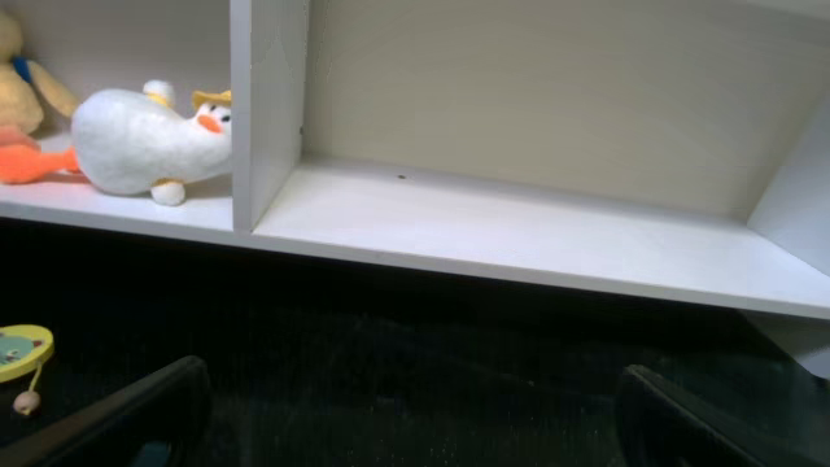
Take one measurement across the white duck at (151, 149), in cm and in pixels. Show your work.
True size ≈ 8.7 cm
Edge pixels: (151, 81), (151, 195)
Apparent size = 195 - 81 = 114 px
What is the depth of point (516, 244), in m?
0.351
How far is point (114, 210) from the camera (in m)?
0.291
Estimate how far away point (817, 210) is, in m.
0.441
